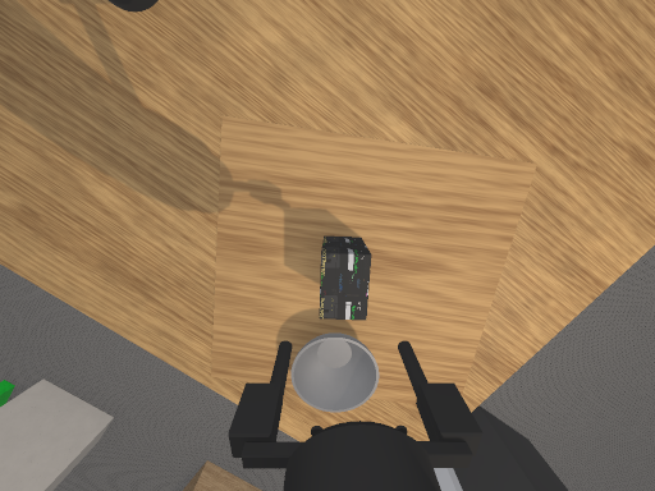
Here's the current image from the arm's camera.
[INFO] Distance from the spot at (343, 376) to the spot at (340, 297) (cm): 19.3
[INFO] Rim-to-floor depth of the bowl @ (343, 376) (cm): 4.9
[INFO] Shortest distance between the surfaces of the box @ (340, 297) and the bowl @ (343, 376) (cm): 5.1
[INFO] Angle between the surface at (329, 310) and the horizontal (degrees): 0
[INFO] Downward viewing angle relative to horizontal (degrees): 77
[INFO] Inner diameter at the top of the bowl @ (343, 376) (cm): 11.5
